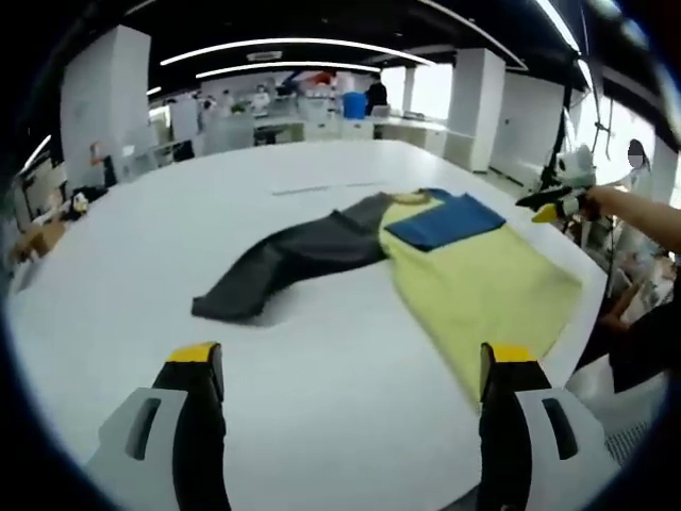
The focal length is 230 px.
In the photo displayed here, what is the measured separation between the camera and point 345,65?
5.03 m

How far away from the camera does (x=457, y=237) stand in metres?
0.37

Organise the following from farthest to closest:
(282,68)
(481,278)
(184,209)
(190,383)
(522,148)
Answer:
(282,68) > (522,148) > (184,209) > (481,278) > (190,383)

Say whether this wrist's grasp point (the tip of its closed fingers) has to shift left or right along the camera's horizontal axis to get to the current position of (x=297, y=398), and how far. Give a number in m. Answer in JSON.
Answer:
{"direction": "left", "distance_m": 0.042}

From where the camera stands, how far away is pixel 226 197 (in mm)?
459

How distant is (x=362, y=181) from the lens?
0.56 m

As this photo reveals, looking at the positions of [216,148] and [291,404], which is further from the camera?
[216,148]

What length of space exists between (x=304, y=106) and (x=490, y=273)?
2397 mm

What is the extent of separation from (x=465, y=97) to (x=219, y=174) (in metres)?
4.69

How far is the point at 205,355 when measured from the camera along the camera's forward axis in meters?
0.08

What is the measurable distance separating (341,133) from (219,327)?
2434 millimetres

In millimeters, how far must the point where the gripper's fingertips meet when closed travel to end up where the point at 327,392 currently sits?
84

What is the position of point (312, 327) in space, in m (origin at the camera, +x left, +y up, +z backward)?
(0.038, -0.078, -0.220)

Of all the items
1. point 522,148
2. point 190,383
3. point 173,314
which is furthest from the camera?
point 522,148

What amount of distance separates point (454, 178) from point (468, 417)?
71.1 cm

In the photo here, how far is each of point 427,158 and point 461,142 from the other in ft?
12.02

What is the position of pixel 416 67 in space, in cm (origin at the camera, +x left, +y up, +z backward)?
(-191.6, 524.6, -469.2)

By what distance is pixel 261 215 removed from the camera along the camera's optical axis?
39.4 centimetres

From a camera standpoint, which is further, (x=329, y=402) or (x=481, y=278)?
(x=481, y=278)

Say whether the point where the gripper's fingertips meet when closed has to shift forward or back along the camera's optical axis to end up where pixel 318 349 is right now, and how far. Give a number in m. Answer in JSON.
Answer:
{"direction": "forward", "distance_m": 0.076}

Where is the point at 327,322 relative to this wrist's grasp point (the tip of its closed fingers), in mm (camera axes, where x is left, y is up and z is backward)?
(21, -24, -103)

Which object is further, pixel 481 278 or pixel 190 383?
pixel 481 278

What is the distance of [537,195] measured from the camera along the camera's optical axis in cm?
33.5

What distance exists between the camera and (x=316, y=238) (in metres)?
0.34

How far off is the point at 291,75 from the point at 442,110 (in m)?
4.22

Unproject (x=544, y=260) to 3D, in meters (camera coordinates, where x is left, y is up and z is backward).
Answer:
(-0.402, -0.020, -0.338)

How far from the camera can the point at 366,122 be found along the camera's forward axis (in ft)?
7.45
